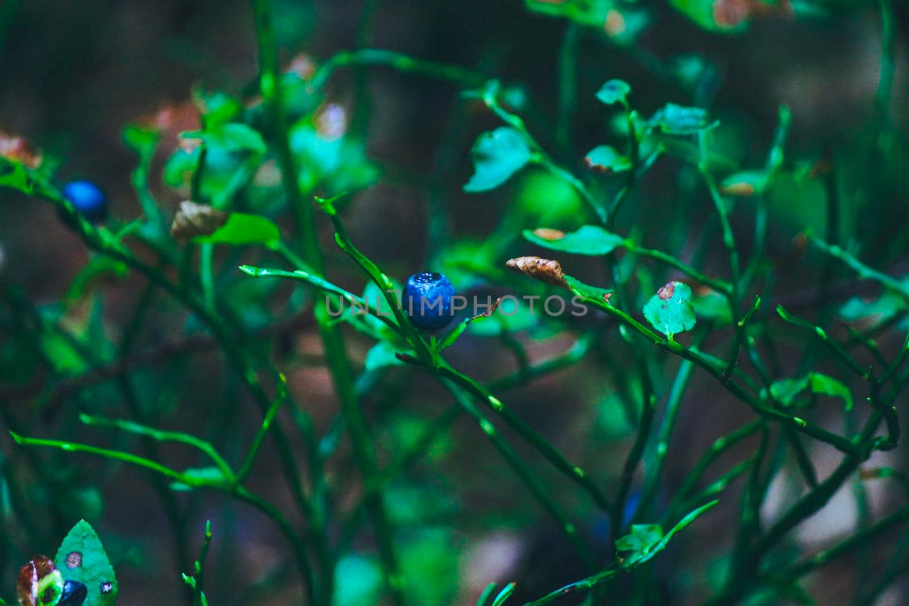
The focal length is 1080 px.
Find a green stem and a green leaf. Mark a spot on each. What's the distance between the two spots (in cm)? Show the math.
Green stem: at (729, 383), depth ≈ 12.7 cm
Green leaf: at (652, 539), depth ≈ 13.8 cm
Gap in the image plane ≈ 2.2 cm
Depth gap = 13.8 − 12.7 = 1.1 cm
Straight-line distance = √(gap in the image plane² + depth gap²) = √(2.2² + 1.1²) = 2.5 cm
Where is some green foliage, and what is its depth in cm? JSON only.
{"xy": [579, 241], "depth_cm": 15.0}
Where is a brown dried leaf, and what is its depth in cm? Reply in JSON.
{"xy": [539, 270], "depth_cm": 12.7}
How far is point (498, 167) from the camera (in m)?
0.163
